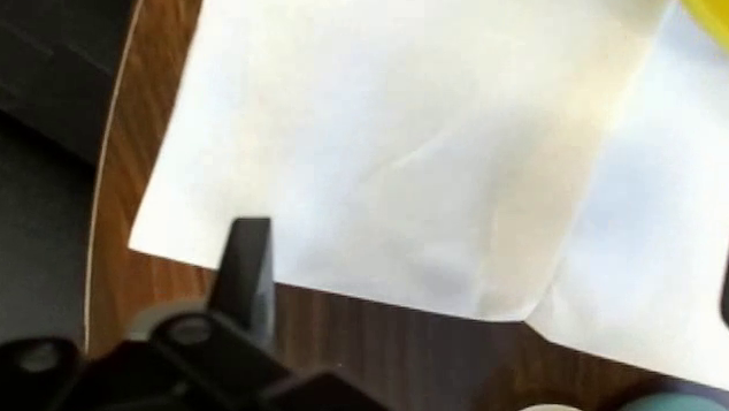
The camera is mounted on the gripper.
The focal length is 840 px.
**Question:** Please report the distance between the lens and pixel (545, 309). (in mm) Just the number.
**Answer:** 279

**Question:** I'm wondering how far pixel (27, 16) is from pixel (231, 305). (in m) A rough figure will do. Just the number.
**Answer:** 1.17

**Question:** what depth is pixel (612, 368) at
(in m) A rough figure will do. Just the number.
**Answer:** 0.30

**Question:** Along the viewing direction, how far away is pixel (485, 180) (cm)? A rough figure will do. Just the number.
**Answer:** 25

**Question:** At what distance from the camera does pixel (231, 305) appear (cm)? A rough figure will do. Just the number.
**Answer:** 13

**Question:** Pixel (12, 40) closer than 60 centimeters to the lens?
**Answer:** No

